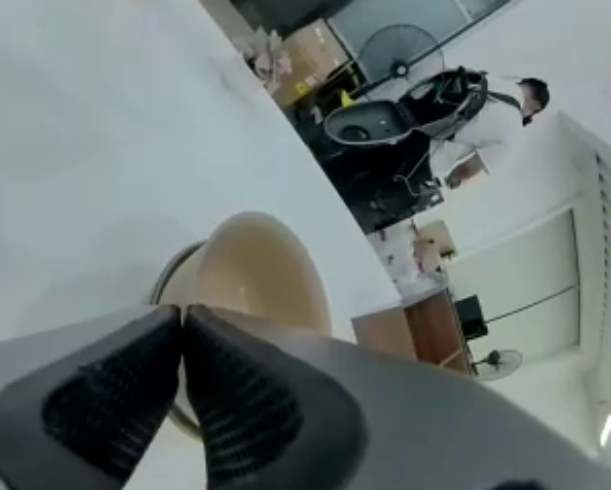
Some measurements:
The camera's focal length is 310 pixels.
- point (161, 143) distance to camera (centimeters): 28.5
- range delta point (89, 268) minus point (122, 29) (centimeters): -6.1
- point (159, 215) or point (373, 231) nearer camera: point (159, 215)
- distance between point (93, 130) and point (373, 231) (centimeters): 326.0
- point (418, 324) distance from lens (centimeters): 55.2
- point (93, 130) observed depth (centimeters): 22.1
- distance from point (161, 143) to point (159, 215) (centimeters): 8.1
